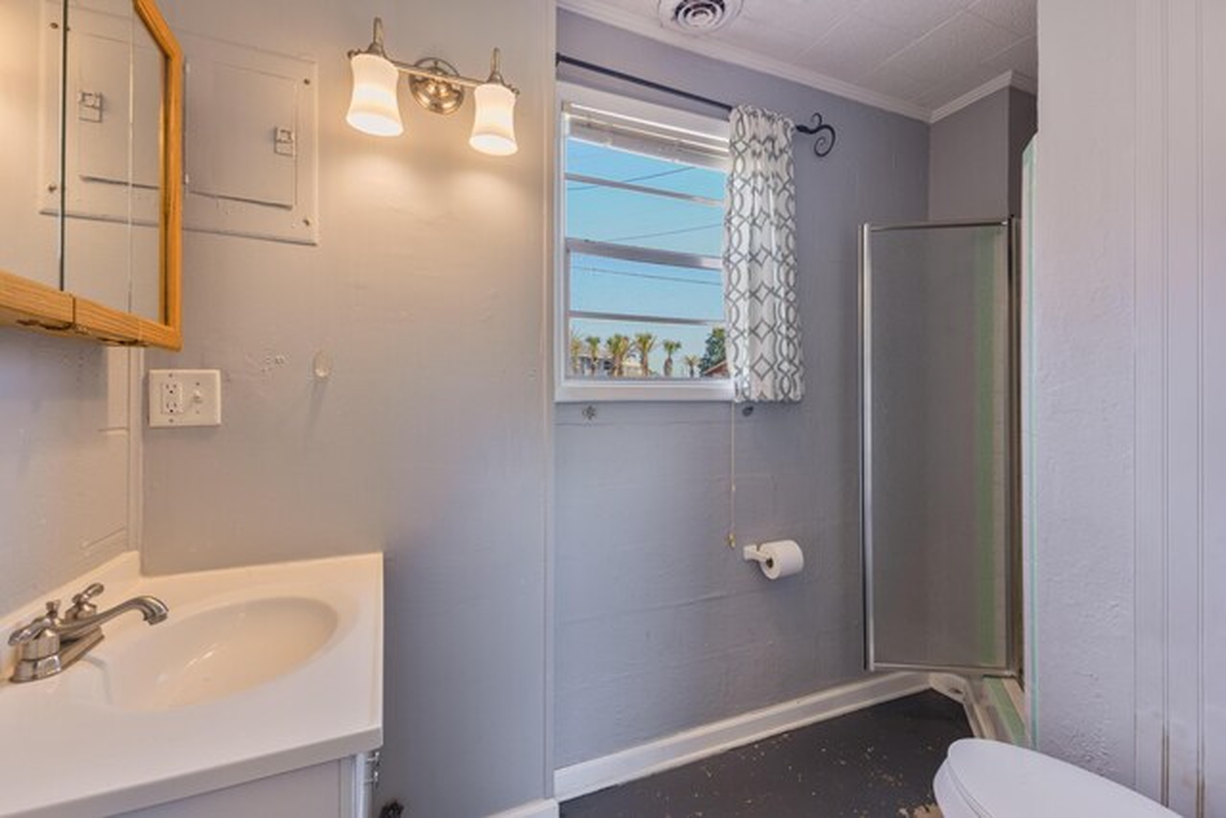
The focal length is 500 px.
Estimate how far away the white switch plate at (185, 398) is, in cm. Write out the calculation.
Edges: (148, 399), (222, 399)
True size ≈ 15.7 cm
Apparent size = 222 − 148 = 74 px
Distance = focal length × true size / apparent size = 500 × 15.7 / 74 = 106.1 cm
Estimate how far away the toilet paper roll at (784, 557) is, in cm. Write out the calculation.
Edges: (758, 563), (804, 563)
True size ≈ 15.8 cm
Apparent size = 804 − 758 = 46 px
Distance = focal length × true size / apparent size = 500 × 15.8 / 46 = 171.7 cm
